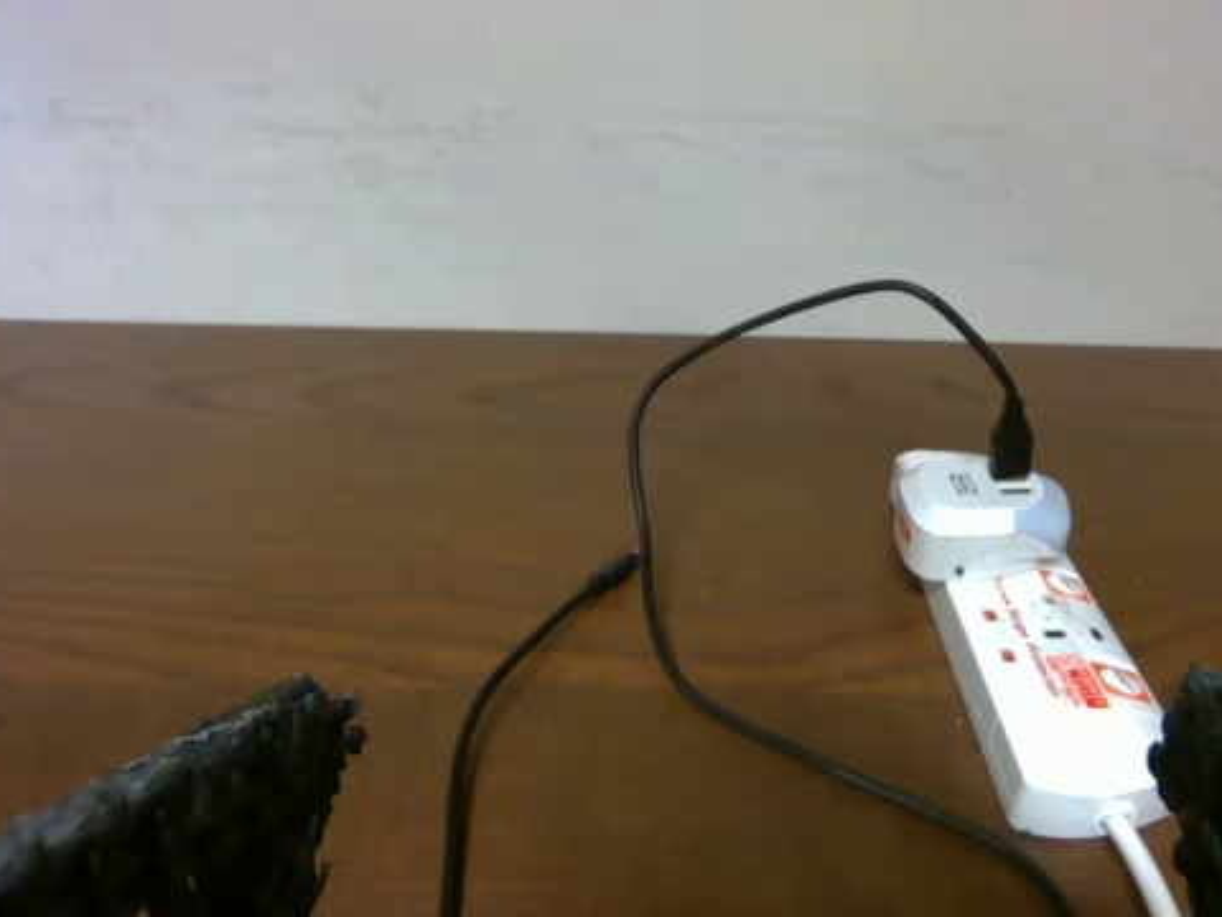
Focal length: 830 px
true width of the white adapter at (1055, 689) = 6.3cm
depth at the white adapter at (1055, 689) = 28.9cm
